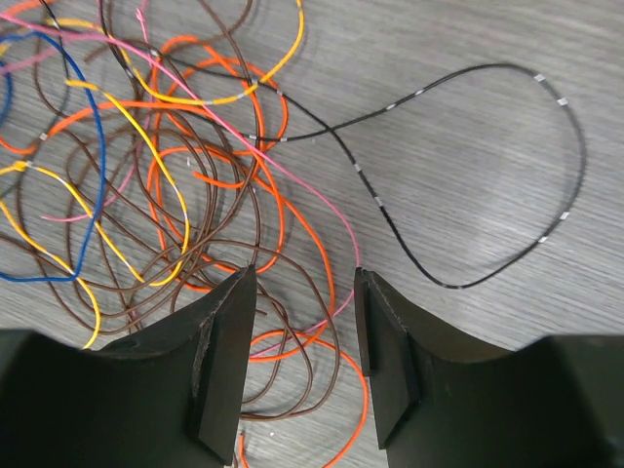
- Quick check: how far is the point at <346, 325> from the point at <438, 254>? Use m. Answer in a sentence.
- The distance is about 0.054 m.
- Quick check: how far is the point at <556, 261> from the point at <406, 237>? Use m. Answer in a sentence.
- The distance is about 0.065 m.
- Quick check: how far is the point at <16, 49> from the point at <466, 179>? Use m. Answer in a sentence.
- The distance is about 0.223 m.
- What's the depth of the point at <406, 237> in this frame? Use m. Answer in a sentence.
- The point at <406, 237> sits about 0.171 m away.
